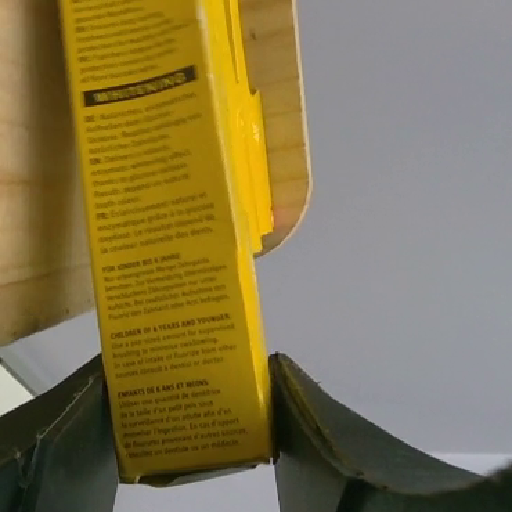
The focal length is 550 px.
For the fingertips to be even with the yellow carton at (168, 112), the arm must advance 2.6 centimeters.
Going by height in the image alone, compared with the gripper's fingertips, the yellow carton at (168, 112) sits higher.
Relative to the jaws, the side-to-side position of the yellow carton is 0.6 centimeters to the left.
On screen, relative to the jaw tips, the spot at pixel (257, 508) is lower.
